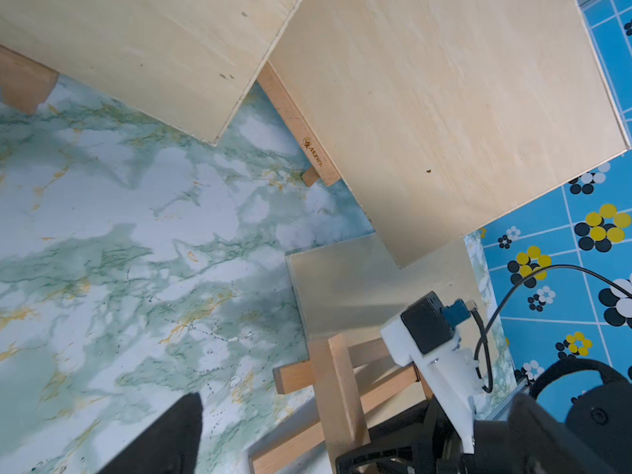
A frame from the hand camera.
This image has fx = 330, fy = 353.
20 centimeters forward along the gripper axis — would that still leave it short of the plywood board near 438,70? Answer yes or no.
yes
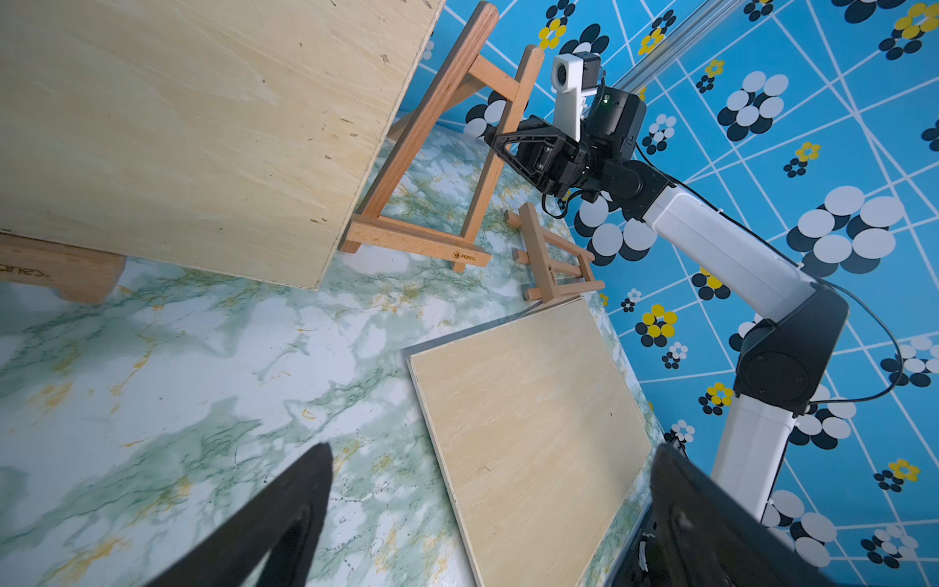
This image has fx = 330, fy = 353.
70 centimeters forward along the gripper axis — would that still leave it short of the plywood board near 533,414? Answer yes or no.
no
